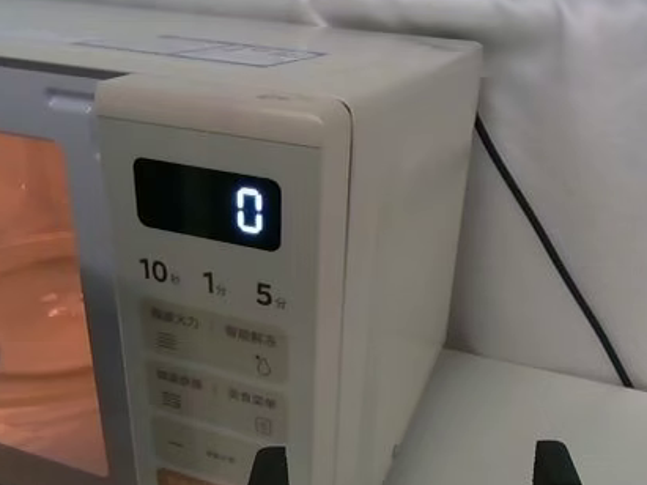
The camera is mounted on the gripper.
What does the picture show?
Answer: A white microwave with a lit digital display stands on a white surface, with a black cable behind it and two dark gripper tips at the bottom edge.
Give me the depth of the panel seen at column 218, row 333. Round it.
Answer: I'd say 22 cm.
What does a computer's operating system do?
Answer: It manages the hardware and lets other programs run.
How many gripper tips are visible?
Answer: Two dark gripper tips are visible.
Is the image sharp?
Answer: No, it is somewhat soft and the small print is hard to read.
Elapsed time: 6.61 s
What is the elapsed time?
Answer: 6.61 s
Give the depth of the spot at column 380, row 188 relative to the camera. Round it.
Answer: Maybe 24 cm.
